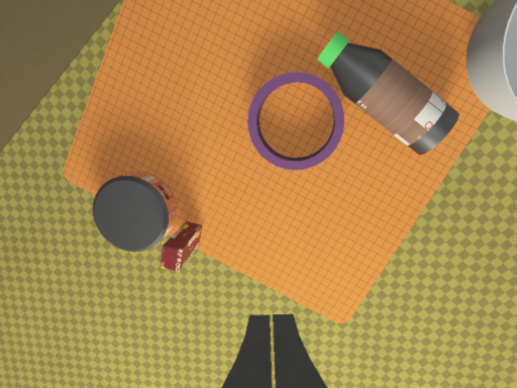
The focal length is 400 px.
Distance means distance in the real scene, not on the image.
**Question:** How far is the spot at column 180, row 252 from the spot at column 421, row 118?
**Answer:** 0.25 metres.

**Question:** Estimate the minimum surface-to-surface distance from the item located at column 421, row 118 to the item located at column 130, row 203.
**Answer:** 0.21 metres.

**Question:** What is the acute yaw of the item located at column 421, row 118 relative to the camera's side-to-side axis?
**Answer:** 37°.

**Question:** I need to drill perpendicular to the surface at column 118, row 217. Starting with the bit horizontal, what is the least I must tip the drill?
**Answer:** 90°.

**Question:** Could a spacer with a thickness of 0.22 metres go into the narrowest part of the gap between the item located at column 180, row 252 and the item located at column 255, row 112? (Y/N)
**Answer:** N.

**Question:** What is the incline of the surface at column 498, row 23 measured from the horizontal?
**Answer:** 89°.

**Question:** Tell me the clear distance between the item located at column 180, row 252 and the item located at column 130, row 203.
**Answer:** 0.01 metres.

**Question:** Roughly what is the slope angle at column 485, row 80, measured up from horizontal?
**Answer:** 87°.

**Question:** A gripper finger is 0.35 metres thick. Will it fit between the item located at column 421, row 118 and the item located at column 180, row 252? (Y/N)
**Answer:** N.

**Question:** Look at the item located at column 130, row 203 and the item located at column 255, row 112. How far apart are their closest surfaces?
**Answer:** 0.11 metres.

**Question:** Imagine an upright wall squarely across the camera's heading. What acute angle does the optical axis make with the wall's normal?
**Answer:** 74°.

